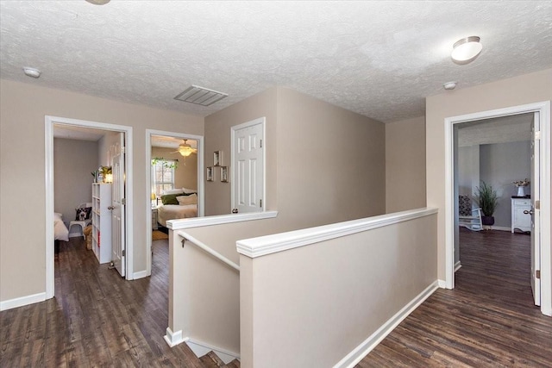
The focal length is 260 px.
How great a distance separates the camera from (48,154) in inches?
116

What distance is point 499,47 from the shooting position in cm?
210

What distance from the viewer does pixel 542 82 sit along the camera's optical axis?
8.30ft

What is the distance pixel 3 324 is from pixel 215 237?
2.15m

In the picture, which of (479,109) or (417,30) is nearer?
(417,30)

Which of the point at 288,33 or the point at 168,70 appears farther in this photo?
the point at 168,70

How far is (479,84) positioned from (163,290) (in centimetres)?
443

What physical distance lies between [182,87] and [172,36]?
3.49ft

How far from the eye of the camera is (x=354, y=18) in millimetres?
1722

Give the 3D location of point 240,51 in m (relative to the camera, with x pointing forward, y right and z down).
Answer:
(2.14, -0.30, -1.10)

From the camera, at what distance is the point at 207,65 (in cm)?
238

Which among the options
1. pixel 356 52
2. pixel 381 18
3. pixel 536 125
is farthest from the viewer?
pixel 536 125

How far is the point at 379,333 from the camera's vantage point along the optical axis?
6.99ft

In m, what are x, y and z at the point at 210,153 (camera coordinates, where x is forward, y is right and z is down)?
(4.12, -1.05, -0.48)

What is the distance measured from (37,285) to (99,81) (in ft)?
7.78

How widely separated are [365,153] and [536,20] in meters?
2.64

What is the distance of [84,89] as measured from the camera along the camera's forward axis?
2992 millimetres

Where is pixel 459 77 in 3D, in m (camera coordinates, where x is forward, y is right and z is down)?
(2.70, 1.91, -1.12)

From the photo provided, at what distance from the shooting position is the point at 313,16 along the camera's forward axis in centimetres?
170

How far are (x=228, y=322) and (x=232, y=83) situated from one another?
2501 mm

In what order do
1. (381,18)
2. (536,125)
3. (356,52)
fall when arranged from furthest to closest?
1. (536,125)
2. (356,52)
3. (381,18)

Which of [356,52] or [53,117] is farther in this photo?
[53,117]

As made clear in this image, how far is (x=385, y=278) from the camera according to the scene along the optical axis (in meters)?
2.25
